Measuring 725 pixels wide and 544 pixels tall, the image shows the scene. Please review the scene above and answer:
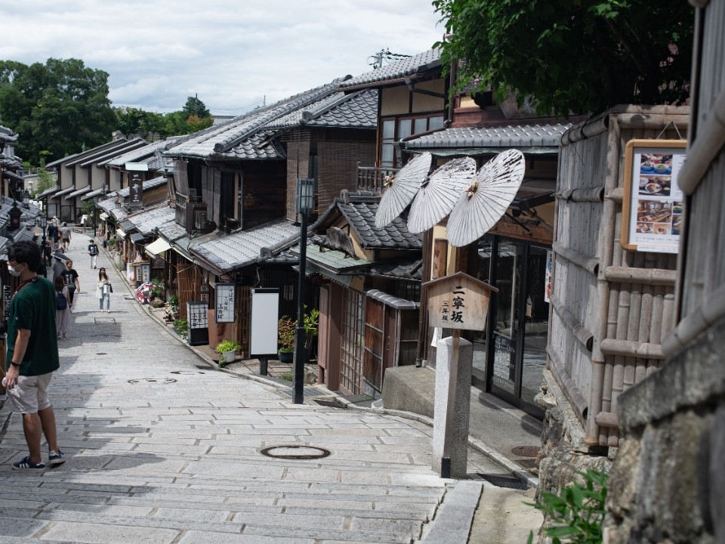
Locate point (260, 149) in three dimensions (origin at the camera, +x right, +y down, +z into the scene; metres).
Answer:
(-3.34, -4.03, 27.46)

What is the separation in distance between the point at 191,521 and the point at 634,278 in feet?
11.7

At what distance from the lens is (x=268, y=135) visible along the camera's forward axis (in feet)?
91.4

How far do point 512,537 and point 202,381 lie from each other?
1385cm

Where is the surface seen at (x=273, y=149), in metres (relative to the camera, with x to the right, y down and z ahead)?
(-2.95, -4.02, 27.56)

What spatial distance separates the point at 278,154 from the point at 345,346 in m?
10.2

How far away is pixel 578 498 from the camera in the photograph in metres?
4.66

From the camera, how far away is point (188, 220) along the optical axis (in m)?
32.5

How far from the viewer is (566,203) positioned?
26.2ft

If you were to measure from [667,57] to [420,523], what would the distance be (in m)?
4.69

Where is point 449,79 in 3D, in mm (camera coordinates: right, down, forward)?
(1701, -3760, 16531)

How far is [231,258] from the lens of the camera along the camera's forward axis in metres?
23.7

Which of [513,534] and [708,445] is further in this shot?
[513,534]

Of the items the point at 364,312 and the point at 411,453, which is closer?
the point at 411,453

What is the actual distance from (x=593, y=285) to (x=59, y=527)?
167 inches

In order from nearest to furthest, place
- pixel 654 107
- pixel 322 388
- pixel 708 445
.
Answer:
pixel 708 445, pixel 654 107, pixel 322 388

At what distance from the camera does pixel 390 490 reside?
742 centimetres

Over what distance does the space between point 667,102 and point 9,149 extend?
47523 mm

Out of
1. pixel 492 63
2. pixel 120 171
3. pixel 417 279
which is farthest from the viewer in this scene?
pixel 120 171

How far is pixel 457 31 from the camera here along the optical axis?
26.5 feet

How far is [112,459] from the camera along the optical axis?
8736 millimetres

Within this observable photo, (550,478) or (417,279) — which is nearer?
(550,478)

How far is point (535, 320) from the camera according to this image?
12.1m
